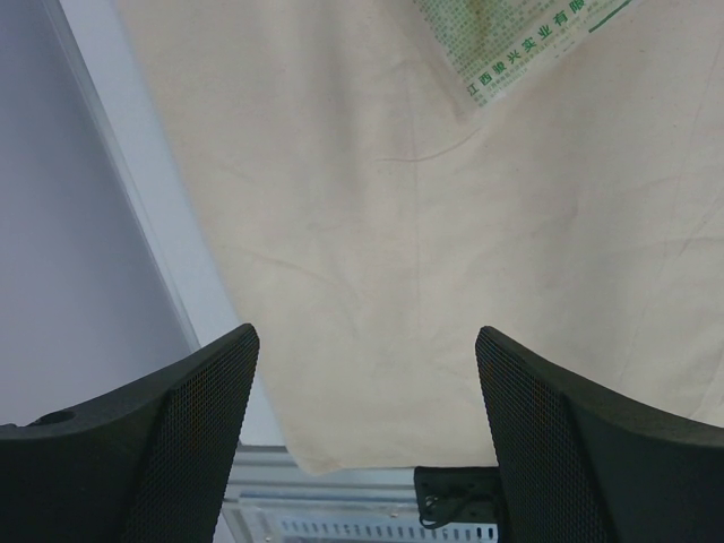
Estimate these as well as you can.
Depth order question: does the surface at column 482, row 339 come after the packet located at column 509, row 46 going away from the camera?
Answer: no
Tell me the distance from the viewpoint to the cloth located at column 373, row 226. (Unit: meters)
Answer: 0.29 meters
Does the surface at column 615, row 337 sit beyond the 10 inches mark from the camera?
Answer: yes
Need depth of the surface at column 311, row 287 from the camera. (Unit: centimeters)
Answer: 31 centimeters
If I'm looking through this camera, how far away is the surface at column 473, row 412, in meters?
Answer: 0.35 meters
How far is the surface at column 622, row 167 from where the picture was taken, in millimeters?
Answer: 247 millimeters
